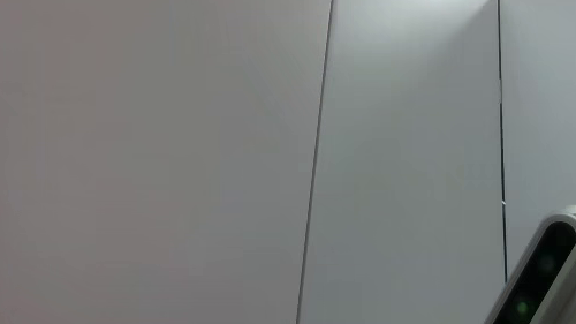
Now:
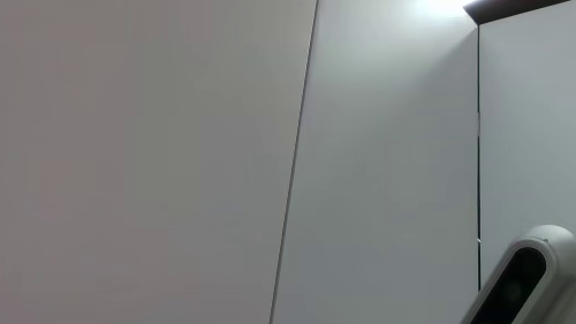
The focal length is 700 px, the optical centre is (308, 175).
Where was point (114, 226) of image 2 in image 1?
[143, 206]
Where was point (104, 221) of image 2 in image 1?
[133, 202]
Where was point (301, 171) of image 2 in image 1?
[323, 145]
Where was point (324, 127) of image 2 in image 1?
[344, 101]
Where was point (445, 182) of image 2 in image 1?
[467, 152]
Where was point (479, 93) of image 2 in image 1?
[500, 60]
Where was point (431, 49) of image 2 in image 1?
[450, 17]
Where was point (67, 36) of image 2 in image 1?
[89, 19]
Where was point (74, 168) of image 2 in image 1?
[101, 151]
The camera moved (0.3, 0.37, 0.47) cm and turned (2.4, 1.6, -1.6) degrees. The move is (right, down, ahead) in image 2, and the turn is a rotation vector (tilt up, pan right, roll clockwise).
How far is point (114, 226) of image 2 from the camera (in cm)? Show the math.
Match in image 1: (143, 206)
Lens distortion: small
Corrected for the turn = (143, 206) rotated by (-2.4, -1.6, 1.6) degrees = (121, 231)
Parallax in x = 121 − 114 = 7 px, too small to triangulate
Depth ≈ 53.3 cm
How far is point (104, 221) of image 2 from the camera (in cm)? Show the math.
Match in image 1: (133, 202)
Lens distortion: small
Corrected for the turn = (133, 202) rotated by (-2.4, -1.6, 1.6) degrees = (111, 227)
Parallax in x = 111 − 104 = 7 px, too small to triangulate
Depth ≈ 52.6 cm
